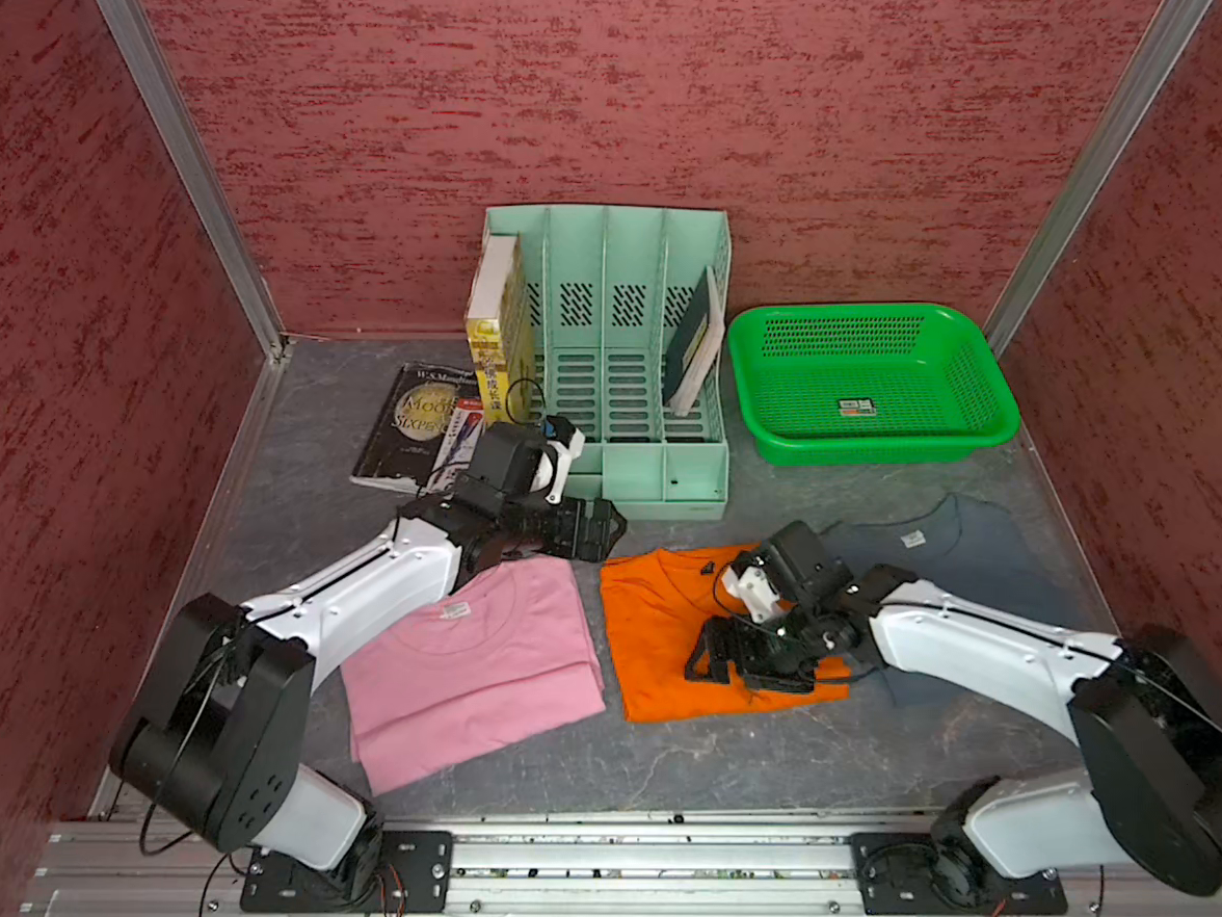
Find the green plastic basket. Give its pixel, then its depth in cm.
(814, 386), 117.1 cm
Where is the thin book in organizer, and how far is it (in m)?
(695, 349), 1.031 m
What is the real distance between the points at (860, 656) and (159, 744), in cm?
52.7
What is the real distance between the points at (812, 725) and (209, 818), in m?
0.640
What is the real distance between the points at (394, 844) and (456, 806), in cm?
6.9
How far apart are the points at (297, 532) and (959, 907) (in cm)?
86.3
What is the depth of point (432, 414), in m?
1.110
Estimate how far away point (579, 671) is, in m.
0.864
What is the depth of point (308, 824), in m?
0.576
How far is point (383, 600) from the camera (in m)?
0.547
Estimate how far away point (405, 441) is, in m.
1.076
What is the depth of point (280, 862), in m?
0.755
